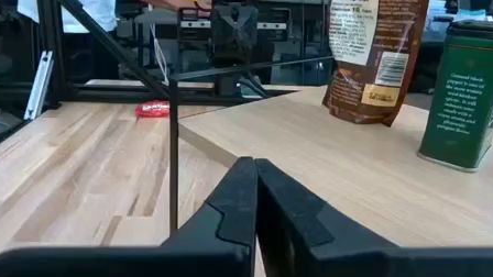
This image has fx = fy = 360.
> L/R offset to the dark green tin at pixel x=469, y=95 from the tips, in centimetres?
Should be 14.9 cm to the right.
> What forward distance along the gripper's pointing direction separates the fingertips from the dark green tin at pixel x=469, y=95, in centimetres?
12.1 cm along the approach axis.
